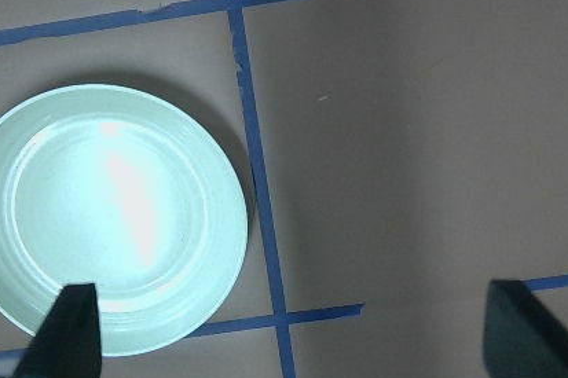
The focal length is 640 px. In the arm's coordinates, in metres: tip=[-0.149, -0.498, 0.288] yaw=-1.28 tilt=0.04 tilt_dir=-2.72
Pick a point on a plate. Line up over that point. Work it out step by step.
Plate: pixel (98, 184)
Spot straight below the gripper: (268, 97)
Offset right in the image ≈ -0.120 m
Offset up in the image ≈ -0.059 m
Image right, in the arm's axes = (cos(yaw), sin(yaw)) = (cos(-1.28), sin(-1.28)) = (0.287, -0.958)
Image up, in the arm's axes = (-sin(yaw), cos(yaw)) = (0.958, 0.287)
Move = offset right × image right + offset up × image up = -0.120 × (0.287, -0.958) + (-0.059) × (0.958, 0.287) = (-0.091, 0.098) m
Target = tip + move = (-0.149, -0.498) + (-0.091, 0.098) = (-0.240, -0.400) m
Length of the move = √((-0.091)² + 0.098²) = 0.134 m
Lined up to begin with (within 0.02 m)? 0.134 ≥ 0.02, so no
